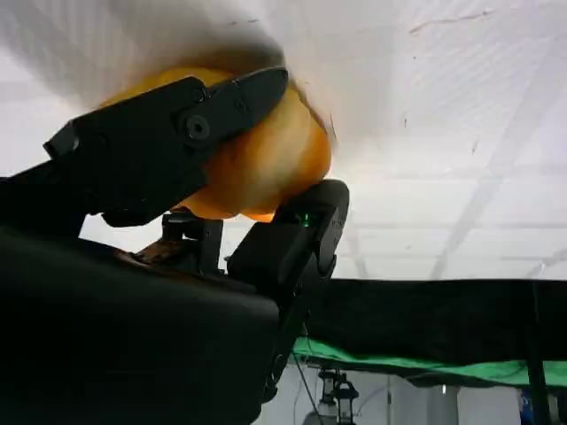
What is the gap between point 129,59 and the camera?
134 mm

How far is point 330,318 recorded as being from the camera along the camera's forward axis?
2.323 feet

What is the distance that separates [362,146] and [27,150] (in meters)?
0.198

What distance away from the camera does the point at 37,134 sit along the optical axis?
7.51 inches

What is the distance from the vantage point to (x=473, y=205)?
0.738 ft

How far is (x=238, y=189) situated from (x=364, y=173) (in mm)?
103

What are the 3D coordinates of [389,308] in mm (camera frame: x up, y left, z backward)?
(-186, -211, -692)

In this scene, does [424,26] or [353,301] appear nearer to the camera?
[424,26]

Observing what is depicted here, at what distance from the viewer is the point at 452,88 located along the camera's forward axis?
13.2cm

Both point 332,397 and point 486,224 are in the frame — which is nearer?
point 486,224

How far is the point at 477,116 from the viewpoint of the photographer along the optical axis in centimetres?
14.5

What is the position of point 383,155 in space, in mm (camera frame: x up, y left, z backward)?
(31, -51, -179)

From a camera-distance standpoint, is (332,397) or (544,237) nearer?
(544,237)

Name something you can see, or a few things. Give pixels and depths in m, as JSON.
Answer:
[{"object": "roll", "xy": [270, 164], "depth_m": 0.120}]

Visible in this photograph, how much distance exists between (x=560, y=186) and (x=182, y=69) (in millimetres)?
207

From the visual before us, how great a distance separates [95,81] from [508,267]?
383mm

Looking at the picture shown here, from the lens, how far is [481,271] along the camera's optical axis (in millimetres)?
370

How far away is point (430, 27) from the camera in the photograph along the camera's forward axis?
0.110m
